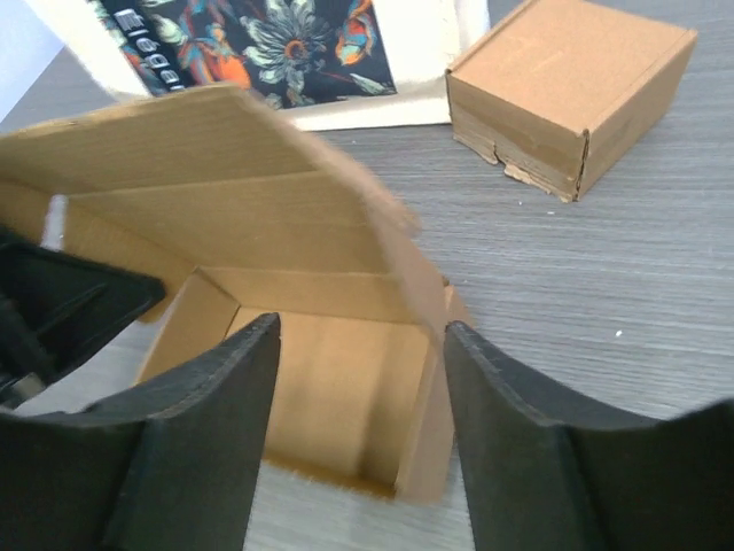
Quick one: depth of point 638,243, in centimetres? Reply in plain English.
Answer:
From the lens, point 638,243 is about 27.3 centimeters away.
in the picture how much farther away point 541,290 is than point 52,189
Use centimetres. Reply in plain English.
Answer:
The front-to-back separation from point 52,189 back to point 541,290 is 7.0 centimeters.
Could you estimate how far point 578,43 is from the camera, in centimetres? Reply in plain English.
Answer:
The depth of point 578,43 is 28.5 centimeters.
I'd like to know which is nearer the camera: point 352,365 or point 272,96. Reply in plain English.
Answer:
From the camera's viewpoint, the closer of point 352,365 and point 272,96 is point 352,365.
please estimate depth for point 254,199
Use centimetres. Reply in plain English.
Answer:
The z-distance from the camera to point 254,199 is 17.3 centimeters.
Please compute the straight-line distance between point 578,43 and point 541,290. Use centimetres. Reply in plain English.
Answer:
A string stretched from point 578,43 to point 541,290 would measure 16.1 centimeters.
